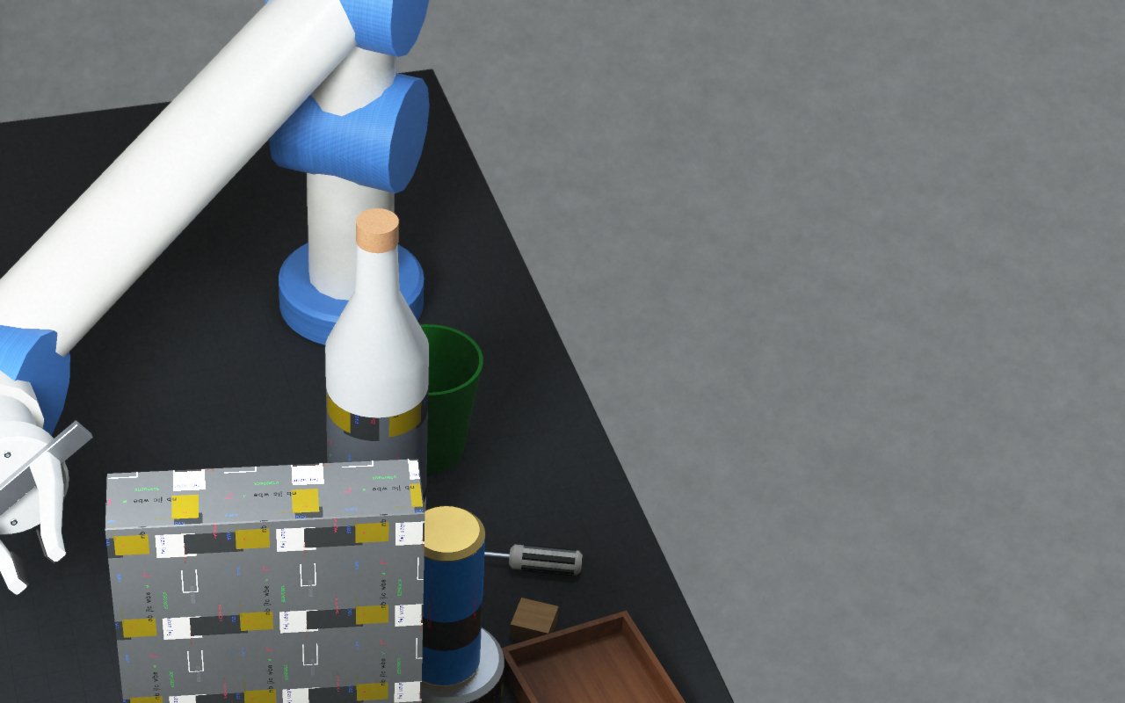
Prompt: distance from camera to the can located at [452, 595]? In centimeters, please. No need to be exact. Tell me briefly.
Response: Roughly 158 centimetres from the viewpoint.

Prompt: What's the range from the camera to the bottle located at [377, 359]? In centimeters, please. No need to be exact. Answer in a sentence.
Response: The bottle located at [377, 359] sits about 166 centimetres away.

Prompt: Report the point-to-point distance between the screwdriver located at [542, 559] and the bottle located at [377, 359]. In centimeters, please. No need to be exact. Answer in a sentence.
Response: My estimate is 22 centimetres.

